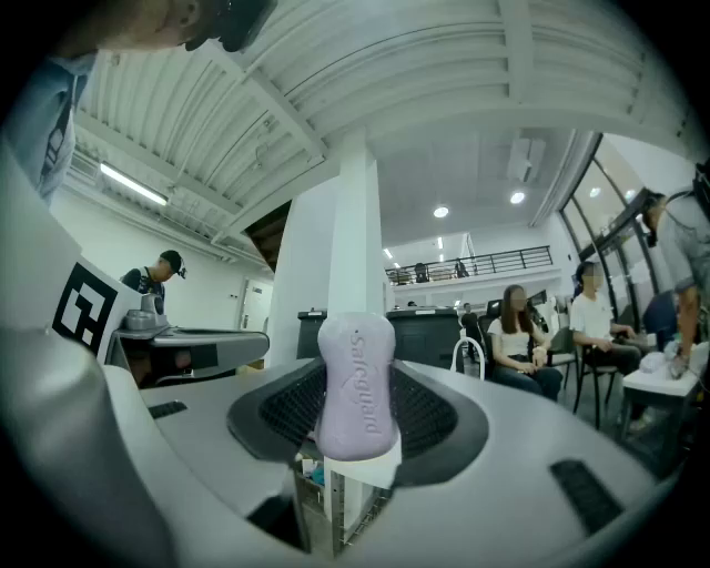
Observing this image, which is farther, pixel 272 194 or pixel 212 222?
pixel 212 222

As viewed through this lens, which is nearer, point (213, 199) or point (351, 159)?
point (351, 159)

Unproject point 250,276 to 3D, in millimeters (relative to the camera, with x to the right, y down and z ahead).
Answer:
(-2556, -115, 3652)

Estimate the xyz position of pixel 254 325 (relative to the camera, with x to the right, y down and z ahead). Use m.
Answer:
(-2.394, 1.041, 3.536)

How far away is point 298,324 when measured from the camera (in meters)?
1.33

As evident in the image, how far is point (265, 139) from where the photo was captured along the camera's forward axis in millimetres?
1185

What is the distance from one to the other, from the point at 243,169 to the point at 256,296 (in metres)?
2.98

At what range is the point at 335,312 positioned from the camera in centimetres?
74.9

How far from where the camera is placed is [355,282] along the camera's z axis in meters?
0.74

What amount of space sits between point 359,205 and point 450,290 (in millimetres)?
4817

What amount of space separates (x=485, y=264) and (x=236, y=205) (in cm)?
624.9

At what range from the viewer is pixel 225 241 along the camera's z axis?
103.45 inches

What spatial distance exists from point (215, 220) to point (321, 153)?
90.20 inches

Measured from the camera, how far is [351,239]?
0.82m

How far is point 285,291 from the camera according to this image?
1362 millimetres

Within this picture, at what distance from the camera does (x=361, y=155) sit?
1.00 m

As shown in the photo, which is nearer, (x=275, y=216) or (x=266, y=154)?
(x=266, y=154)

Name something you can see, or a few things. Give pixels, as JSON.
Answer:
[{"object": "soap", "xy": [357, 382]}]
